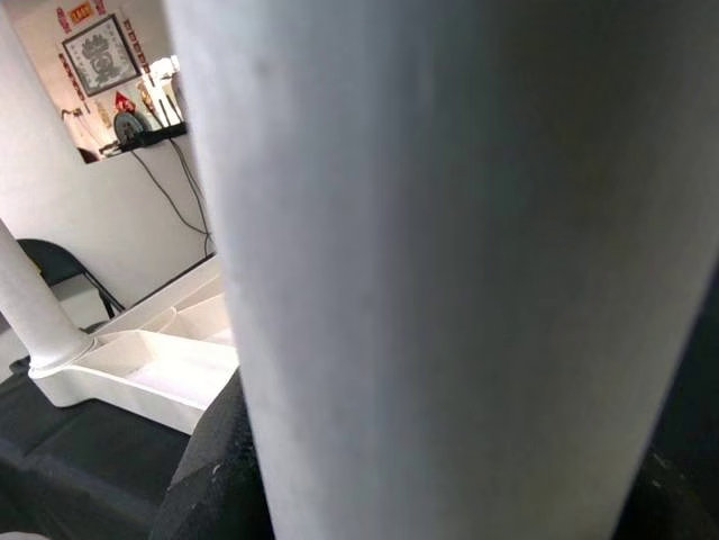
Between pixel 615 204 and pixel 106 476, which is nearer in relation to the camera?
pixel 615 204

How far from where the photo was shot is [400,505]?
0.06 metres

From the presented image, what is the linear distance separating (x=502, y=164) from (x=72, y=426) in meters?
0.38

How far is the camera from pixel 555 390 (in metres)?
0.05

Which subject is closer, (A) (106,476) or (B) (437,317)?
(B) (437,317)

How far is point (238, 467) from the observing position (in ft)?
0.20

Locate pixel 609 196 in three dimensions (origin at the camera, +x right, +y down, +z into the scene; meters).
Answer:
(0.024, -0.007, 0.044)

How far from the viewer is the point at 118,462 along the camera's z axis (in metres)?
0.28

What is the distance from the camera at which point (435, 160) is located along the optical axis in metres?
0.04

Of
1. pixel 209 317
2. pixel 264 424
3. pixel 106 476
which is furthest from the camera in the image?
pixel 209 317

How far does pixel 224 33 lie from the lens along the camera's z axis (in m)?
0.04

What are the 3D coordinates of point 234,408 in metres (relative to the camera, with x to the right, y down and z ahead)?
(-0.019, 0.022, 0.068)

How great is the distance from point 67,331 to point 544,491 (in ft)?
1.34

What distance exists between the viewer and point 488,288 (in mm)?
46

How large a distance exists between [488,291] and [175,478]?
0.167 ft

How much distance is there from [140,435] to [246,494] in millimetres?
276

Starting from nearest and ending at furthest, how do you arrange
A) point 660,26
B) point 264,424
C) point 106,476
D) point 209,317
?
1. point 660,26
2. point 264,424
3. point 106,476
4. point 209,317

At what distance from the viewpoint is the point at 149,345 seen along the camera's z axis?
35.0 centimetres

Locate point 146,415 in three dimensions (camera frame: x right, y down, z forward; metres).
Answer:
(-0.142, 0.101, 0.303)

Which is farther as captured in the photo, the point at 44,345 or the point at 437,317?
the point at 44,345

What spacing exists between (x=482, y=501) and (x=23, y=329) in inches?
15.73

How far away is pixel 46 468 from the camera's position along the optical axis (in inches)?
11.65
